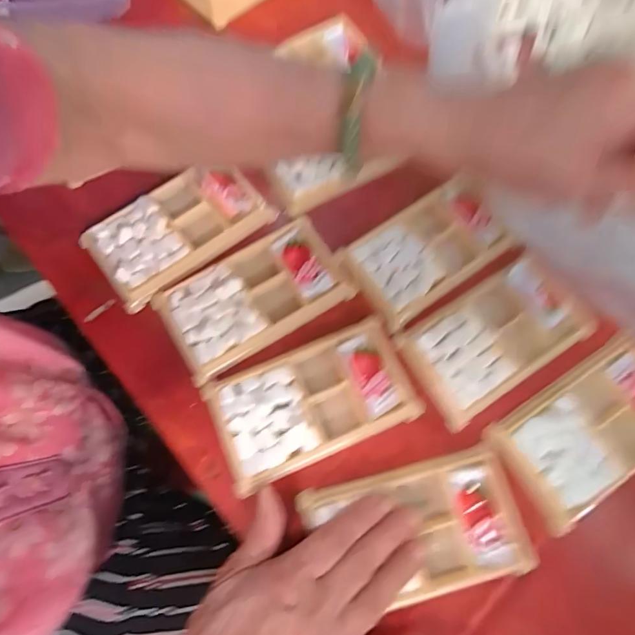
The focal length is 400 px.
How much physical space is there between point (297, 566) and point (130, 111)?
27.4 centimetres

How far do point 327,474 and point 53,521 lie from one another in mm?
191

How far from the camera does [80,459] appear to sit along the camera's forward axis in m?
0.324

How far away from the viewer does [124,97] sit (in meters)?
0.214

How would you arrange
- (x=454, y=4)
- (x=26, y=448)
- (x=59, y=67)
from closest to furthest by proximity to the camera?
(x=59, y=67)
(x=26, y=448)
(x=454, y=4)

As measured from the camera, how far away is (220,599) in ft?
0.748

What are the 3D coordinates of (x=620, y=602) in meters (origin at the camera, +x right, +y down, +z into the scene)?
(0.205, 0.193, 0.270)

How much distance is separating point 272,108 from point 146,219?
0.156m

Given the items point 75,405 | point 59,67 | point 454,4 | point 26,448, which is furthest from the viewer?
point 454,4

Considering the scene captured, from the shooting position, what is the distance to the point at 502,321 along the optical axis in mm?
306

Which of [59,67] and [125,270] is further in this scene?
[125,270]

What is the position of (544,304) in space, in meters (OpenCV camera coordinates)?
(0.176, -0.010, 0.310)

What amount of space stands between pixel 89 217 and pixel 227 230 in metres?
0.114

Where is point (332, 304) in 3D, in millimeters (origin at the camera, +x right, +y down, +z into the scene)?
(12, -10, 312)

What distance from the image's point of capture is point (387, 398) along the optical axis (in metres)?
0.284

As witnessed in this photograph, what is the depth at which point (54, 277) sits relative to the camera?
0.313 meters

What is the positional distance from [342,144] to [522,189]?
3.80 inches

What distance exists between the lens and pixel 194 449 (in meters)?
0.279

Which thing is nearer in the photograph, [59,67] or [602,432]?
[59,67]

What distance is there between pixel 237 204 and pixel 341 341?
0.142m

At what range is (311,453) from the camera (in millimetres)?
273

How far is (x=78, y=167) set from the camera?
24.0 centimetres
